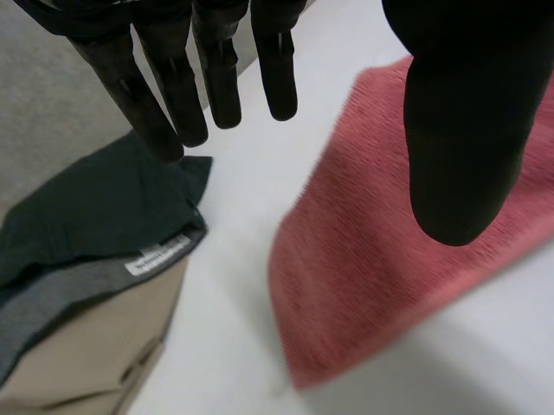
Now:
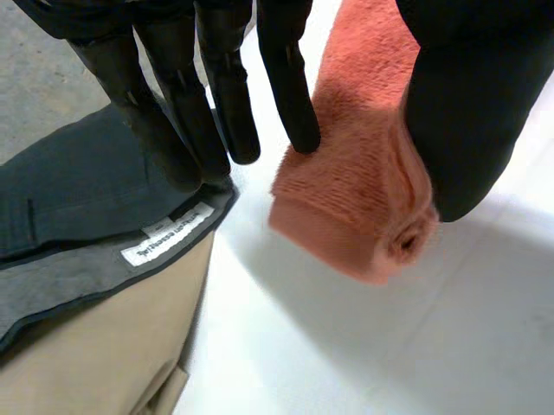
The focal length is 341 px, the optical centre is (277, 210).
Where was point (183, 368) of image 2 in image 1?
[162, 343]
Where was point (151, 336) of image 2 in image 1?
[144, 322]
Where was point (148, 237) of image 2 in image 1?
[143, 255]
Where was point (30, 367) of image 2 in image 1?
[71, 333]
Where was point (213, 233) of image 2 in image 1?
[188, 257]
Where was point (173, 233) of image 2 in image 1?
[160, 254]
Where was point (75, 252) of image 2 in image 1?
[96, 263]
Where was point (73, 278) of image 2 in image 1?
[95, 281]
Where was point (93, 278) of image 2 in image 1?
[107, 282]
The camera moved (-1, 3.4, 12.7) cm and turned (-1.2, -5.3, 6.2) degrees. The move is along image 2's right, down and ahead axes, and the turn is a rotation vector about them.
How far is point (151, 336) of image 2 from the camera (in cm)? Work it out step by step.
In image 1: (144, 322)
Lens distortion: small
With the camera's turn undone = (144, 322) rotated by (1.2, 5.3, -6.2) degrees = (192, 323)
Parallax in x = 192 − 151 = 41 px
Pixels from centre = 192 − 277 = -85 px
Depth = (focal length × move right − pixels from centre × move ahead) / parallax = (341 × (-1) − (-85) × 12.7) / 41 = (-341 − (-1079.5)) / 41 = 738.5 / 41 = 18.0 cm
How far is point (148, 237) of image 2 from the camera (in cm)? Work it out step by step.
In image 1: (143, 255)
Lens distortion: small
With the camera's turn undone = (143, 255) rotated by (1.2, 5.3, -6.2) degrees = (184, 259)
Parallax in x = 184 − 148 = 36 px
Pixels from centre = 184 − 277 = -93 px
Depth = (focal length × move right − pixels from centre × move ahead) / parallax = (341 × (-1) − (-93) × 12.7) / 36 = (-341 − (-1181.1)) / 36 = 840.1 / 36 = 23.3 cm
